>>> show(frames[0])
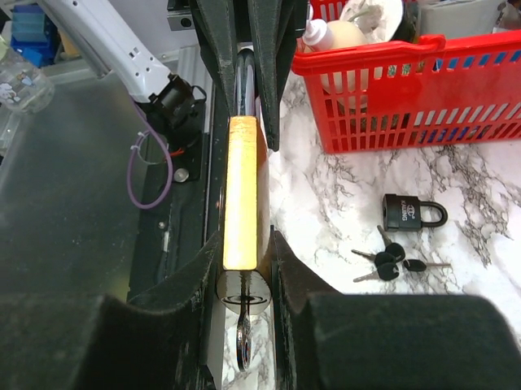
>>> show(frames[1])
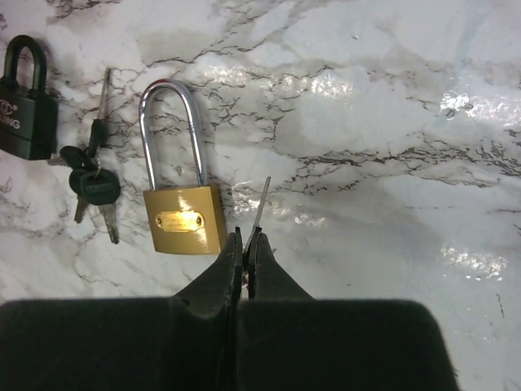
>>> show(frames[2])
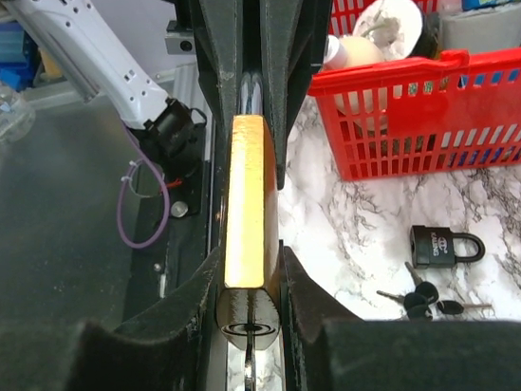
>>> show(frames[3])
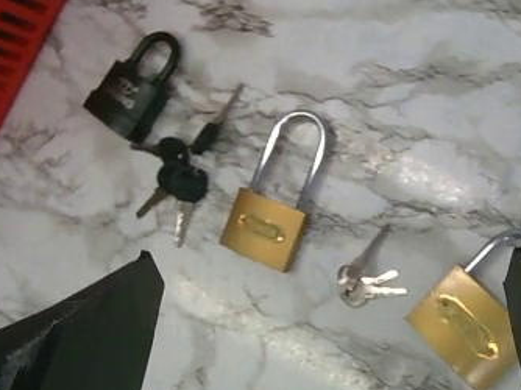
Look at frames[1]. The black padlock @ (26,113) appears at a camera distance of 243 mm.
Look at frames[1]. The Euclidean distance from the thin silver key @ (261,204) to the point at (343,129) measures 67 mm.
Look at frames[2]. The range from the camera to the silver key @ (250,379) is 107 mm.
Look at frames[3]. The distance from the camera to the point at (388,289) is 411 mm.
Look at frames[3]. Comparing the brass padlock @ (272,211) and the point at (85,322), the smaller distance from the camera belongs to the point at (85,322).
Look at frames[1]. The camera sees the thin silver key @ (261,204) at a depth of 205 mm.
